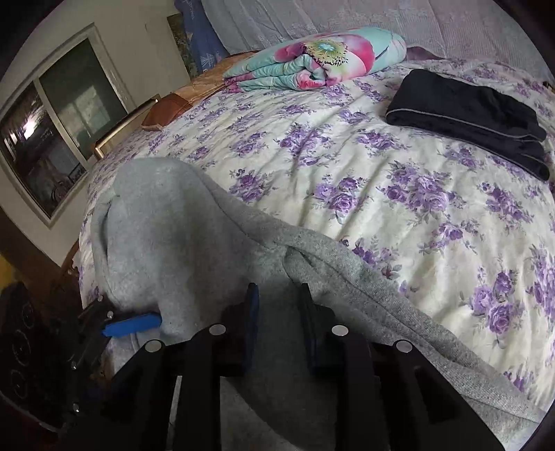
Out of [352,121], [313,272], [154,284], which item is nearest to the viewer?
[313,272]

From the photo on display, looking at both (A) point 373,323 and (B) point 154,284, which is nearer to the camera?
(A) point 373,323

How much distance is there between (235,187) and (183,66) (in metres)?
1.74

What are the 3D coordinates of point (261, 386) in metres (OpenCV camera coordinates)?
(-0.009, 0.076, 0.089)

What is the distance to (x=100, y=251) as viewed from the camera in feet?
0.53

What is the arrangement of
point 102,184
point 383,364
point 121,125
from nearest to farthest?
point 383,364
point 102,184
point 121,125

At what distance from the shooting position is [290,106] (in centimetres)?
30.5

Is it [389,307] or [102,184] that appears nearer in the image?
[389,307]

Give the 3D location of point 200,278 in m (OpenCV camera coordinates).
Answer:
(-0.054, 0.029, 0.138)

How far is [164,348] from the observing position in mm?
65

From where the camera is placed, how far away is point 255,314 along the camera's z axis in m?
0.10

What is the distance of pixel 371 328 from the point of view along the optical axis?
0.10 metres

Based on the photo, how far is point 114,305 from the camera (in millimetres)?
149

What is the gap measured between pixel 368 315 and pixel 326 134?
0.22 metres

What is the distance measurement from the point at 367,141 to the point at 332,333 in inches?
8.63

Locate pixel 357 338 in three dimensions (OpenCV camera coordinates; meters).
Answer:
(0.030, 0.038, 0.070)

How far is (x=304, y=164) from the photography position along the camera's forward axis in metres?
0.22

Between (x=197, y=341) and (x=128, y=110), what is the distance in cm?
181.6

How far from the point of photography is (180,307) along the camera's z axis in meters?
0.14

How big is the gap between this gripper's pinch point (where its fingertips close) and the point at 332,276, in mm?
34

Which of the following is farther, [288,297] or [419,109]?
[419,109]

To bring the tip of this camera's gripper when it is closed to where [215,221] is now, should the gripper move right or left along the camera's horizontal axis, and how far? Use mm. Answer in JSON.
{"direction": "left", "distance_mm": 46}

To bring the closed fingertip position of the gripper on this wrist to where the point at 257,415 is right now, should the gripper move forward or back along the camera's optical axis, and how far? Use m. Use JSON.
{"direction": "back", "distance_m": 0.047}

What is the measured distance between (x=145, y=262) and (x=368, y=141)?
261 millimetres

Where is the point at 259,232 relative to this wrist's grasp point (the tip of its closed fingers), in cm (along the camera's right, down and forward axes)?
(-1.4, -3.9, 0.7)

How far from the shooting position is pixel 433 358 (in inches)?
3.04

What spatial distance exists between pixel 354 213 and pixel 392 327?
0.09 meters
